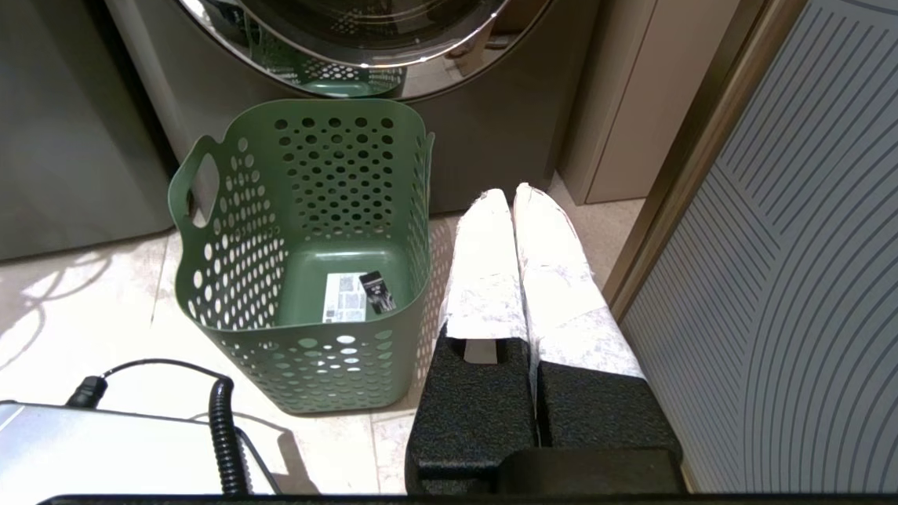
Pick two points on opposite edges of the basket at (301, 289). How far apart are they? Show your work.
Real size ≈ 44.2 cm
Endpoints: (301, 99), (301, 413)
Size in pixels = 413 − 99 = 314 px
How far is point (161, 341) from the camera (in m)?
0.80
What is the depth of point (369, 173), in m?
0.83
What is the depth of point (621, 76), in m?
0.83
